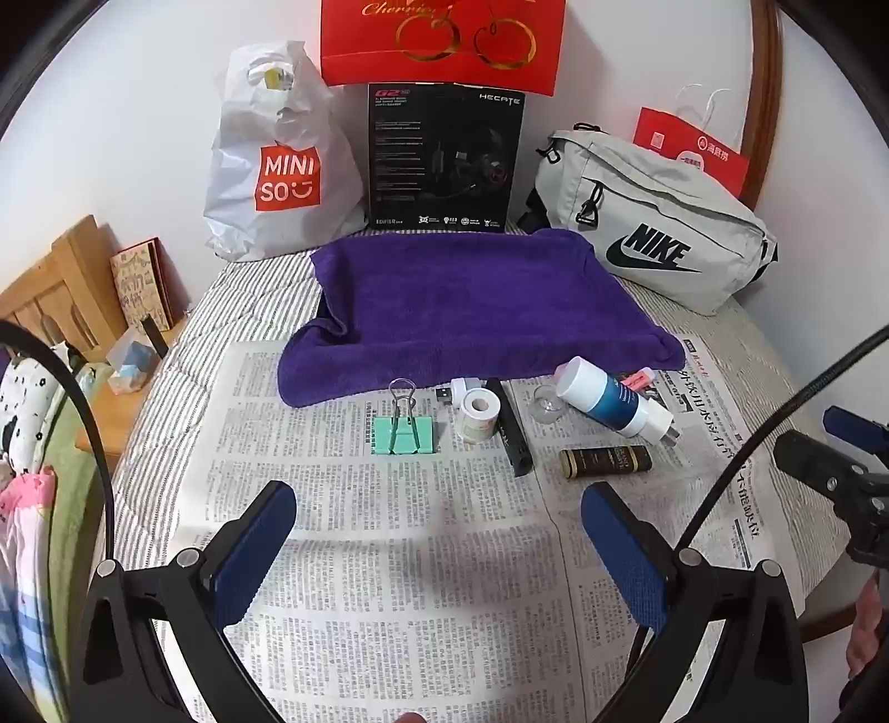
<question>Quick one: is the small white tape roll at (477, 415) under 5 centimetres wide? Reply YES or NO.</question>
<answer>YES</answer>
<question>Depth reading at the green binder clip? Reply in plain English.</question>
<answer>The green binder clip is at a depth of 24.0 centimetres.</answer>
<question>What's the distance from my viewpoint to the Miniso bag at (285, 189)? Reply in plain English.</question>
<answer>The Miniso bag at (285, 189) is at a depth of 33.4 centimetres.</answer>
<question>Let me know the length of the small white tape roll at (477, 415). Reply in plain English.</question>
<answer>The length of the small white tape roll at (477, 415) is about 4.1 centimetres.</answer>
